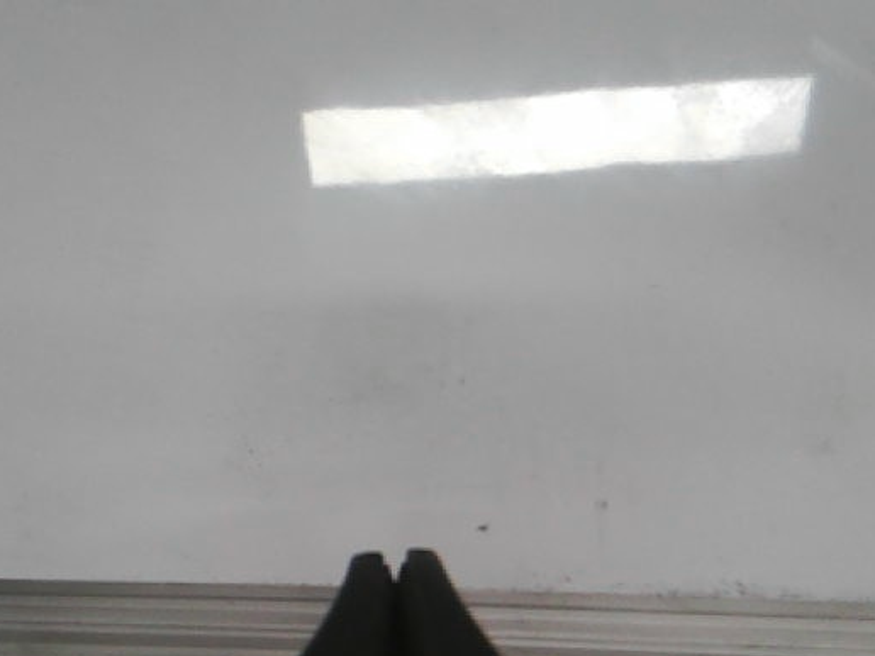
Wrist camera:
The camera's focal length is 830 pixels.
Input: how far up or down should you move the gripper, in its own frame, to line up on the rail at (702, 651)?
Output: Down: 3.9 centimeters
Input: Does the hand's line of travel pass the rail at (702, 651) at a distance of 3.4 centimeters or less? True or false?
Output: False
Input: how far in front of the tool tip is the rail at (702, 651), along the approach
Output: 4.1 centimeters
